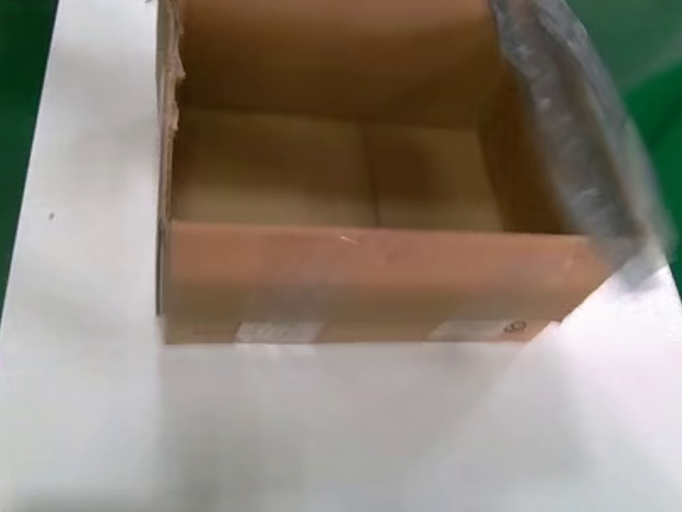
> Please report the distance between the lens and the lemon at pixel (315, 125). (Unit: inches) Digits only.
no lemon in this image
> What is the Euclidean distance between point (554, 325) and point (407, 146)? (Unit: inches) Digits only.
8.5
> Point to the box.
(360, 283)
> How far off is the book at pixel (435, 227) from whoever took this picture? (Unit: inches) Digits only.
no book visible
